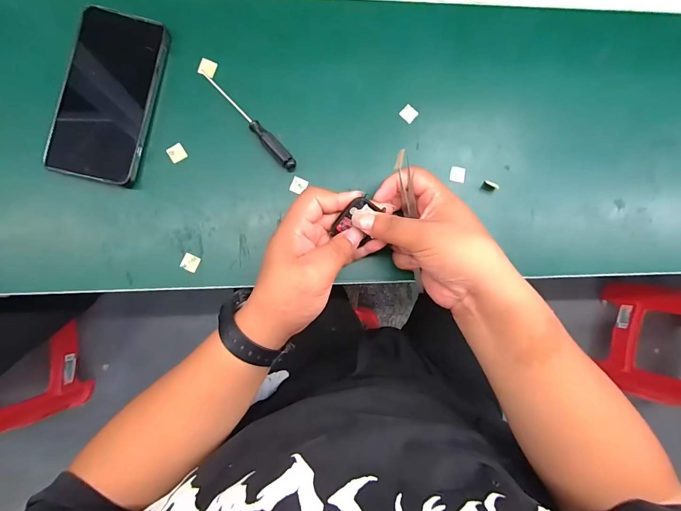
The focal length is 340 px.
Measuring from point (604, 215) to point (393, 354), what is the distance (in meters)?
0.317

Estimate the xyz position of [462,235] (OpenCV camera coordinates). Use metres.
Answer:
(0.096, -0.016, 0.267)

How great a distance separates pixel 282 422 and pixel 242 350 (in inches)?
3.25

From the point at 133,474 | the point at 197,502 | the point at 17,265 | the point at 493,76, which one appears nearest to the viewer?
the point at 197,502

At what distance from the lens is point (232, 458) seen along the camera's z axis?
27.2 centimetres

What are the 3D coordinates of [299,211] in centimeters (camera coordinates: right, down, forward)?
(-3.4, -3.6, 27.9)

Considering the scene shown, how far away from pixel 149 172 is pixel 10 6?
0.210 metres

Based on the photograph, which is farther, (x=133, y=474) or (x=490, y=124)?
(x=490, y=124)

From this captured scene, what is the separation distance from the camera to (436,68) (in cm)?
36.2

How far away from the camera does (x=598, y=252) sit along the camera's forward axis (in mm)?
381

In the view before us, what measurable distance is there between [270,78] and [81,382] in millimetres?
989

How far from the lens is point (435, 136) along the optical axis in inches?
14.36

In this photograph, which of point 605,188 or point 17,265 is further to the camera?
point 605,188

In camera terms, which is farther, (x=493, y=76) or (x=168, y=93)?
(x=493, y=76)

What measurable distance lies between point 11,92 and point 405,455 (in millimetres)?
501

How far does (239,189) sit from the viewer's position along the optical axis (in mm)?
341

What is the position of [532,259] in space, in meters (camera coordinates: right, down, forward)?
(0.209, 0.005, 0.372)

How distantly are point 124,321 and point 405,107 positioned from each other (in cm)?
101.5

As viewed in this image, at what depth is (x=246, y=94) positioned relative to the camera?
1.123ft

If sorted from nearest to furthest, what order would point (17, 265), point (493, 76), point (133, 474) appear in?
point (133, 474) → point (17, 265) → point (493, 76)

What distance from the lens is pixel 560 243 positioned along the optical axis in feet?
1.229

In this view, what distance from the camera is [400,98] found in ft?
1.189

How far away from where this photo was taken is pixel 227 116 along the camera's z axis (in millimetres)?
335
